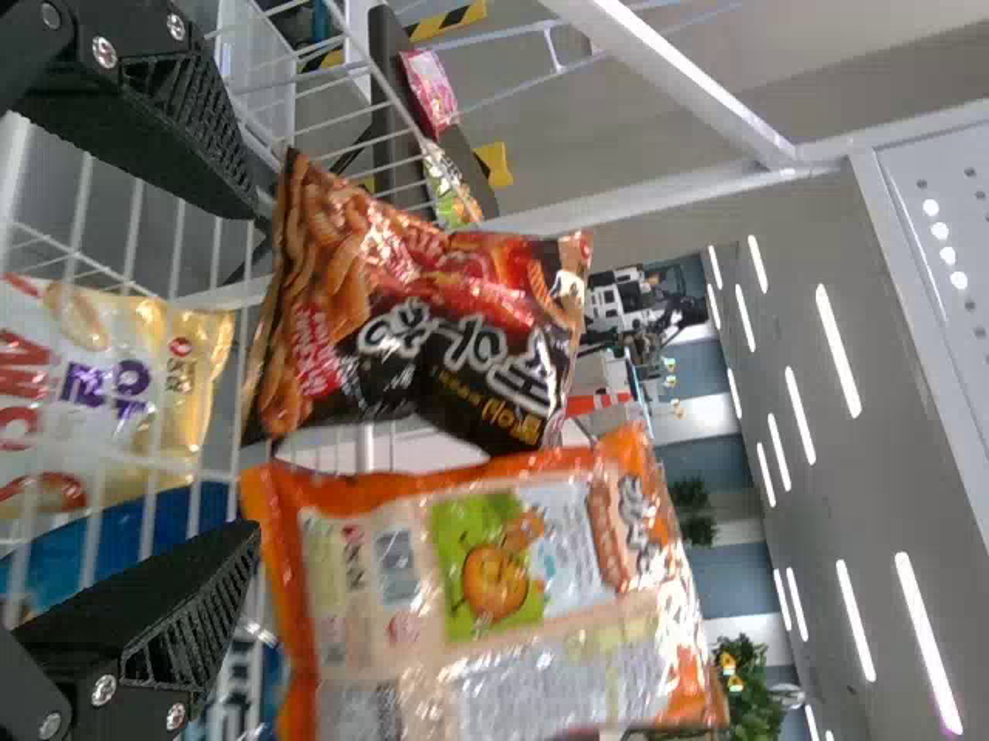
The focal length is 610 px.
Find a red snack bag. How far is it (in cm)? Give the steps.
Pixel: (424, 70)
Edges: (419, 51), (444, 130)
Size in the image = sqrt((444 - 419)^2 + (130 - 51)^2) = 83 px
Actual size: about 16.0 cm
Distance from the camera = focal length * actual size / size in the image = 610 * 16.0 / 83 = 117.6 cm
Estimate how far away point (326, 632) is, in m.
0.273
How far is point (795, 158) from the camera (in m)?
0.382
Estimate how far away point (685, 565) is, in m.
0.342
